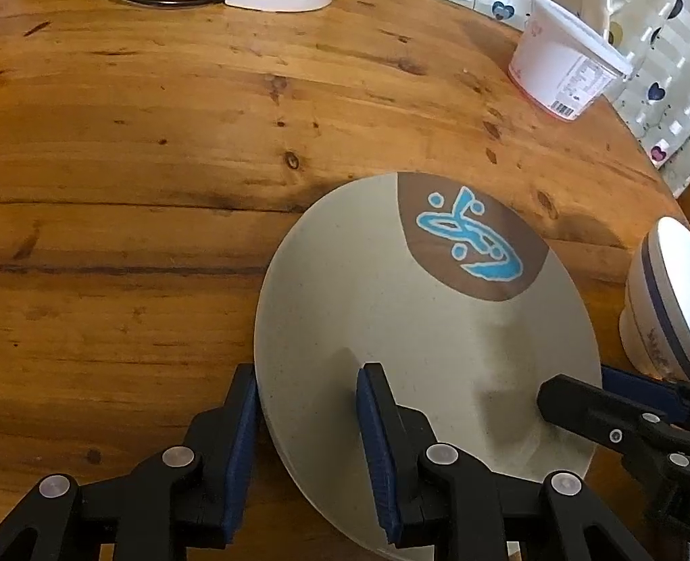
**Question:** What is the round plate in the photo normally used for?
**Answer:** It is normally used for serving or holding food.

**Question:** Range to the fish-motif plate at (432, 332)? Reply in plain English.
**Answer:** That's 15.9 cm.

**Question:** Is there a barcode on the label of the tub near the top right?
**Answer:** Yes, there is.

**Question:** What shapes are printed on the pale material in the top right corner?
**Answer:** Small hearts

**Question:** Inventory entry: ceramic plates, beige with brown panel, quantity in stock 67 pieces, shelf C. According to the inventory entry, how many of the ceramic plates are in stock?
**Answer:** There are 67 pieces in stock.

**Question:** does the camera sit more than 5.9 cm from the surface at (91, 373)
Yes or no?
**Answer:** Yes

